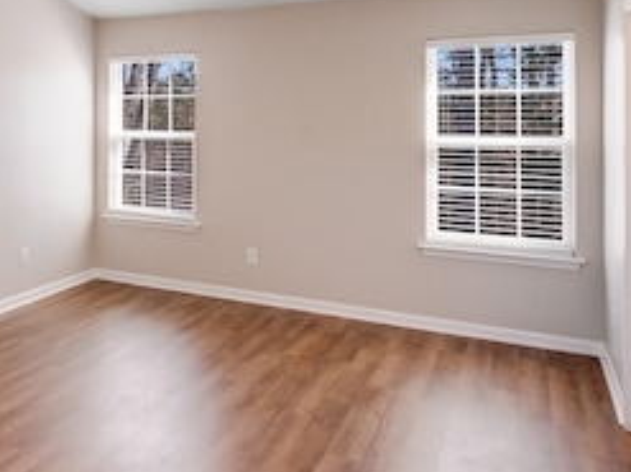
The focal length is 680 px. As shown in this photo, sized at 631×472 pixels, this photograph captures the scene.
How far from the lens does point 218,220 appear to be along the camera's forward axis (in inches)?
225

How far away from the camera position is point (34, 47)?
485 centimetres

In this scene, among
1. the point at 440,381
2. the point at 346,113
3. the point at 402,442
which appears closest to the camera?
the point at 402,442

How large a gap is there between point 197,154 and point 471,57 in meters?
2.20

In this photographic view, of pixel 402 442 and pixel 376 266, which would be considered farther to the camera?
pixel 376 266

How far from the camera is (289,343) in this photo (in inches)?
189

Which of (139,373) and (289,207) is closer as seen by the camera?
(139,373)

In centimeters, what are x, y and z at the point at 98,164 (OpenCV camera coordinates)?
(-197, -63, 592)

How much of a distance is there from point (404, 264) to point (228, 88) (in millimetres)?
1889

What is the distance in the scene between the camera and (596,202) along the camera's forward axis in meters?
4.91

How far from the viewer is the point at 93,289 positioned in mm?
5710

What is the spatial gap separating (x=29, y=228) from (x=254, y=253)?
5.98 feet

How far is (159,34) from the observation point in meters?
5.62

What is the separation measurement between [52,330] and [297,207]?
2091 millimetres

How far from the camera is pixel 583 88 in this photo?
4.83 meters

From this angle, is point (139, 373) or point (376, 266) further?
point (376, 266)

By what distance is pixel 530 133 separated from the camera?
5.07m

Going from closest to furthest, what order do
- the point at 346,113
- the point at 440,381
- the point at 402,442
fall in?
the point at 402,442
the point at 440,381
the point at 346,113

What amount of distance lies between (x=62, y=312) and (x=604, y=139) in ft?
12.4

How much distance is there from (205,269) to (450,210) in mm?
1966

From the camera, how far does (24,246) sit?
5.01m

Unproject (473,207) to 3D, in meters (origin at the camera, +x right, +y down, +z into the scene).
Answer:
(1.02, -0.24, 5.25)

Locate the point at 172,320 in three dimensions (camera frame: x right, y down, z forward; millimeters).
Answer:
(-1074, 616, 5071)
